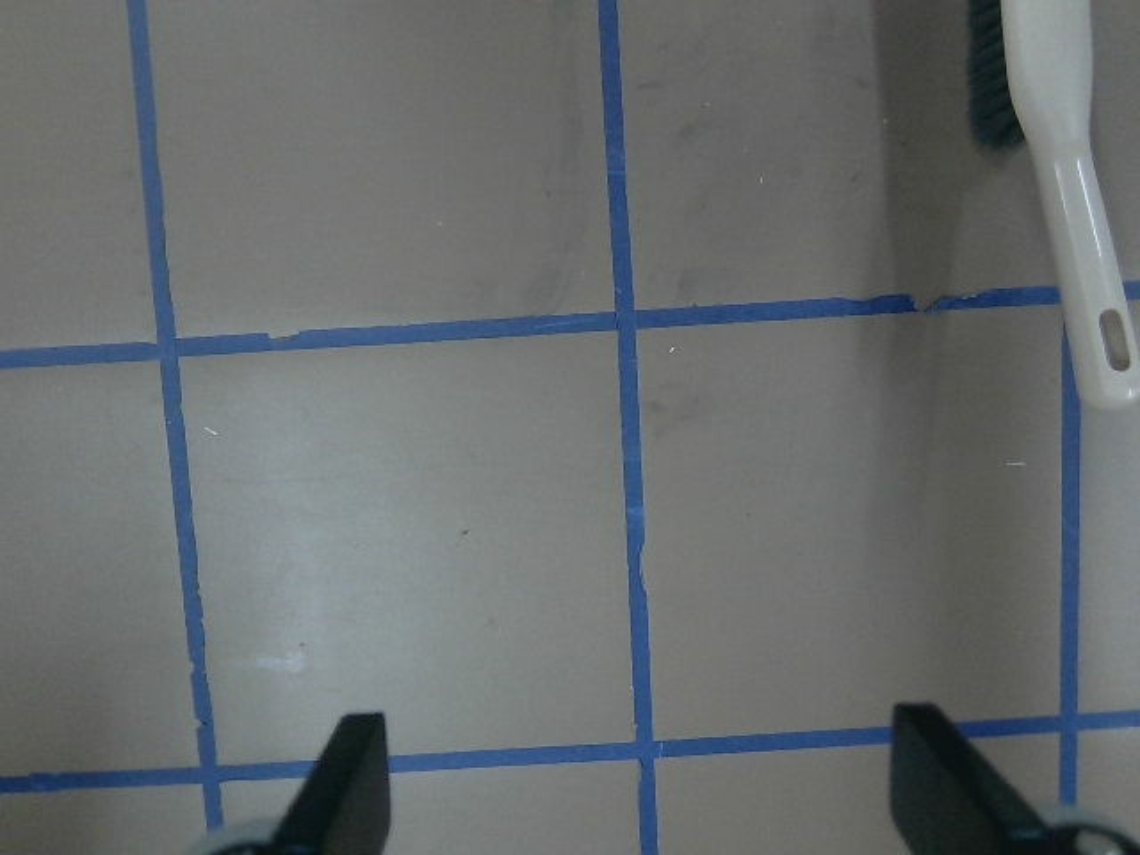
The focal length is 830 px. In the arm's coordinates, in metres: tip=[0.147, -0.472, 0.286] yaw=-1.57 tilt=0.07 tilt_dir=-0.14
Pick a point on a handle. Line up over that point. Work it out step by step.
Handle: at (1098, 321)
Where the gripper would land: (595, 520)
Gap right in the picture ≈ 0.217 m
Gap up in the picture ≈ 0.095 m
Picture right, in the arm's axes = (cos(yaw), sin(yaw)) = (cos(-1.57), sin(-1.57)) = (0.001, -1.000)
Picture up, in the arm's axes = (-sin(yaw), cos(yaw)) = (1.000, 0.001)
Move = gap right * picture right + gap up * picture up = 0.217 * (0.001, -1.000) + 0.095 * (1.000, 0.001) = (0.095, -0.217) m
Target = tip + move = (0.147, -0.472) + (0.095, -0.217) = (0.242, -0.689) m
Distance to move = sqrt(0.095^2 + (-0.217)^2) = 0.237 m
Lined up to begin with (within 0.02 m)? 0.237 >= 0.02, so no
